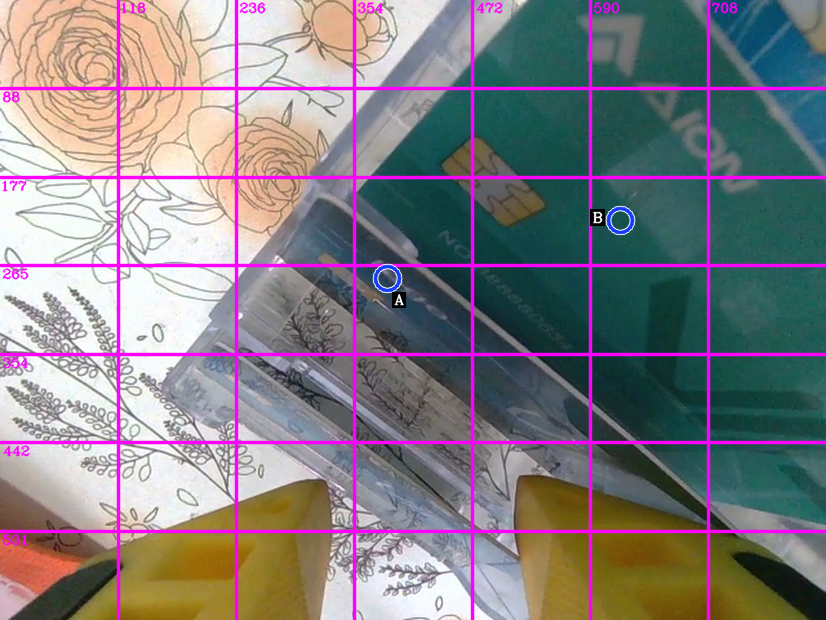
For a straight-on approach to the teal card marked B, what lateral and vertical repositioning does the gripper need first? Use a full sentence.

Relative to where the gripper currently aims, the teal card marked B lies 18 mm right and 59 mm up.

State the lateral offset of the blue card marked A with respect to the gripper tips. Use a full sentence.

The left-right offset of the blue card marked A with respect to the end effector is 5 mm left.

